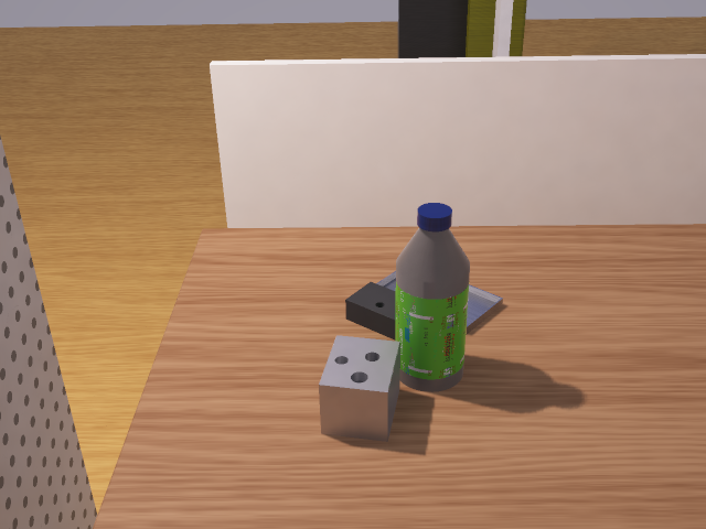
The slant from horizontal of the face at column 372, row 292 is 0°.
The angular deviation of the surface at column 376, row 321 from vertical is 0°.
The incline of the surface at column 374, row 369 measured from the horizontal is 0°.
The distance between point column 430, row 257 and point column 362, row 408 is 6 in.
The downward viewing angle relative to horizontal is 31°.
